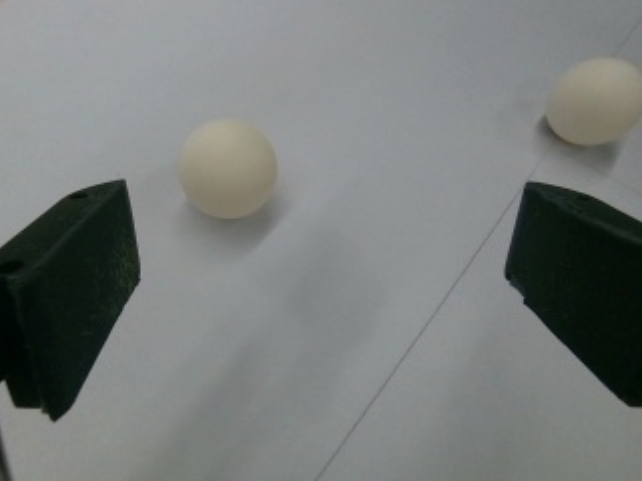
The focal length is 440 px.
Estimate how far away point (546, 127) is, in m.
0.23
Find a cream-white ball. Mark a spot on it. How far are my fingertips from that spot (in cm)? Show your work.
Where the fingertips would meet: at (313, 221), depth: about 10.8 cm
Cream-white ball: at (600, 95), depth: about 19.3 cm
Ahead = object depth - fingertip depth = 19.3 - 10.8 = 8.5 cm
Right of the fingertips: about 13.2 cm
Down from the fingertips: about -6.1 cm
Distance = sqrt(ahead^2 + right^2 + down^2) = sqrt(8.5^2 + 13.2^2 + (-6.1)^2) = 16.8 cm
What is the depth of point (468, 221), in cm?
19.4
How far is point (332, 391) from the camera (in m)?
0.15
